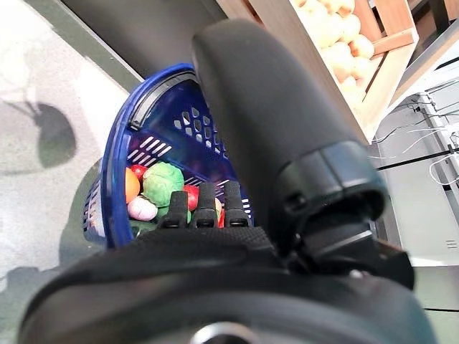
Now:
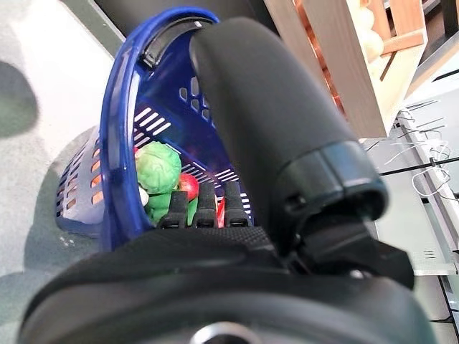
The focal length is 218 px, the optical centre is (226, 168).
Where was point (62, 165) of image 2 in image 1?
[87, 189]
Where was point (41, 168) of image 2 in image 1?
[71, 193]
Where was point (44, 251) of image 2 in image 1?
[77, 261]
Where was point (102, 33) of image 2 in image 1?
[110, 67]
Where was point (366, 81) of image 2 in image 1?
[341, 97]
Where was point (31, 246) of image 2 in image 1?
[67, 257]
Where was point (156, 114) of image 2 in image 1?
[158, 140]
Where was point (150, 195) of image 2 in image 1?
[158, 207]
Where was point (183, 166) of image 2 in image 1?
[185, 180]
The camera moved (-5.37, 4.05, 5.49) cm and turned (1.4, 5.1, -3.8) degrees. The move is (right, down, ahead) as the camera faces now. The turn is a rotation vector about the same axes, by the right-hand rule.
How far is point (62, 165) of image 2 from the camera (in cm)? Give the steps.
Match in image 1: (87, 189)
Lens distortion: small
Without the rotation = (87, 189) rotated by (-1.4, -5.1, 3.8) degrees = (56, 185)
Shift in y = 185 − 165 = 20 px
Pixels from centre = 185 − 168 = 17 px
Depth = (focal length × move down − pixels from centre × move ahead) ÷ shift = (218 × 4.05 − 17 × 5.49) ÷ 20 = (882.9 − 93.33) ÷ 20 = 789.57 ÷ 20 = 39.5 cm
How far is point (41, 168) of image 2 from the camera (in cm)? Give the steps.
Match in image 1: (71, 193)
Lens distortion: small
Without the rotation = (71, 193) rotated by (-1.4, -5.1, 3.8) degrees = (38, 189)
Shift in y = 189 − 168 = 21 px
Pixels from centre = 189 − 168 = 21 px
Depth = (focal length × move down − pixels from centre × move ahead) ÷ shift = (218 × 4.05 − 21 × 5.49) ÷ 21 = (882.9 − 115.29) ÷ 21 = 767.61 ÷ 21 = 36.6 cm
